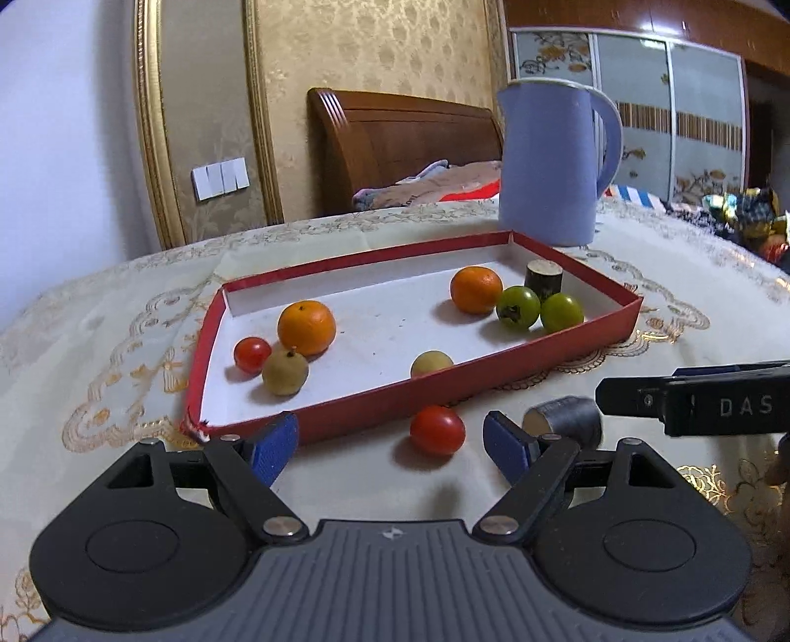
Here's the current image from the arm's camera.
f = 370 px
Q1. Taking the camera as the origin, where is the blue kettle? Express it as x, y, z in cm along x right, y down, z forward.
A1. (21.3, -18.8, 42.9)

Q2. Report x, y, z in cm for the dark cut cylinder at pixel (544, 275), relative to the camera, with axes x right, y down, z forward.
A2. (12.6, -4.4, 28.6)

